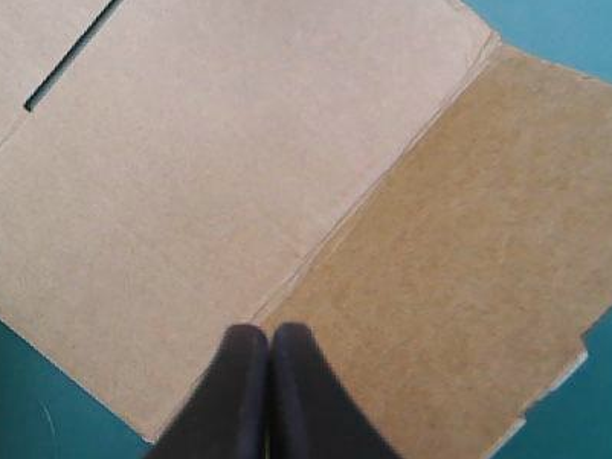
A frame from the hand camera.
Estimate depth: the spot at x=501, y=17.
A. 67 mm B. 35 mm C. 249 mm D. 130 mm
C. 249 mm
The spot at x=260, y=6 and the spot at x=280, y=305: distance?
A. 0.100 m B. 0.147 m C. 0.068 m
A. 0.100 m
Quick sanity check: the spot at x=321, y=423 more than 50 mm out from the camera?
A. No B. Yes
B. Yes
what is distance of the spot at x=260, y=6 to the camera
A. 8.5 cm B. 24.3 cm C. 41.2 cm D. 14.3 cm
B. 24.3 cm
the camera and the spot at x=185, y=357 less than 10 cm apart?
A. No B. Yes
A. No
